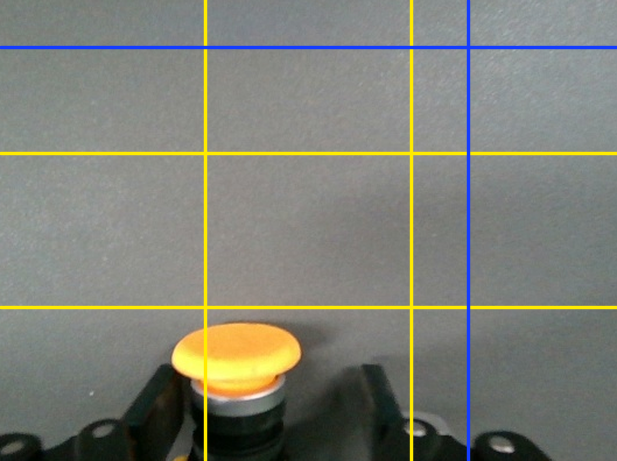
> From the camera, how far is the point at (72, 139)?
15.3 cm.
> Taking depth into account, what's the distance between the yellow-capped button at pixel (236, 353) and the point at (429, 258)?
7.5 cm.
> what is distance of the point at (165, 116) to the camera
15.4 cm.
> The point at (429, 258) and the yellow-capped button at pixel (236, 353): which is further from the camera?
The point at (429, 258).
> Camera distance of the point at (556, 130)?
16.1 cm.
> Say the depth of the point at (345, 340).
16.0 cm.
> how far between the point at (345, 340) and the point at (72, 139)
11.8 cm.
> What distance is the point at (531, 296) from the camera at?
16.3 cm.
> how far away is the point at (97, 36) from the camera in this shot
15.2 cm.
